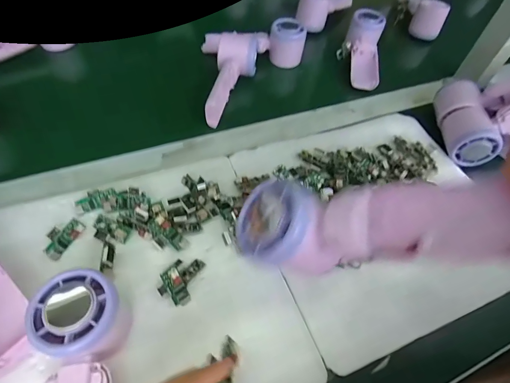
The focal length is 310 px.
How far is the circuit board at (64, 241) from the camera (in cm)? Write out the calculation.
Endpoints: (78, 219), (46, 255)
Actual span ≈ 4.3 cm
Span in pixels = √((78 - 46)² + (255 - 219)²) = 48 px
Depth = focal length × actual span / span in pixels = 310 × 4.3 / 48 = 27.8 cm
